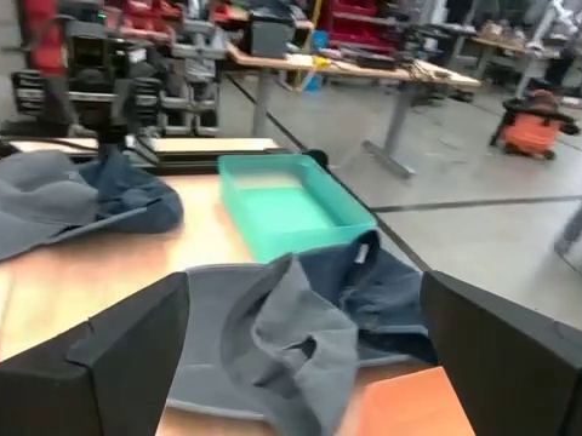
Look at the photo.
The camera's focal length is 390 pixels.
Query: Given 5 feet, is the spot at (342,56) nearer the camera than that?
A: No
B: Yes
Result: A
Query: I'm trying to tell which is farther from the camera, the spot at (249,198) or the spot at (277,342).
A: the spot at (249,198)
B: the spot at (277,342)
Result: A
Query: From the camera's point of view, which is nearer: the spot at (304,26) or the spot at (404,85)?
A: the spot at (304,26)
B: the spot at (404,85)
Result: B
